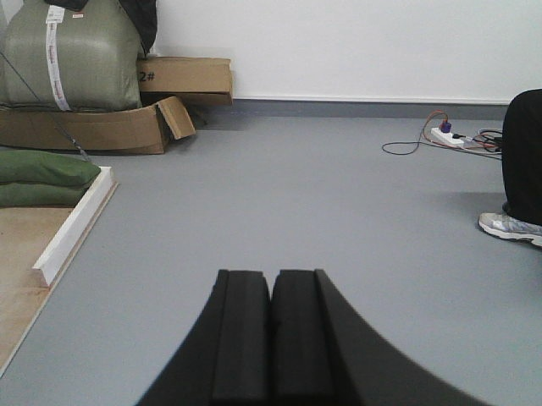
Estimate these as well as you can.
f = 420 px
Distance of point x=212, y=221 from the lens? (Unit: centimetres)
170 cm
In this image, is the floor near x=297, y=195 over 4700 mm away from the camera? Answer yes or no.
No
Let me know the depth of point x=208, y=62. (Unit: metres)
2.35 m
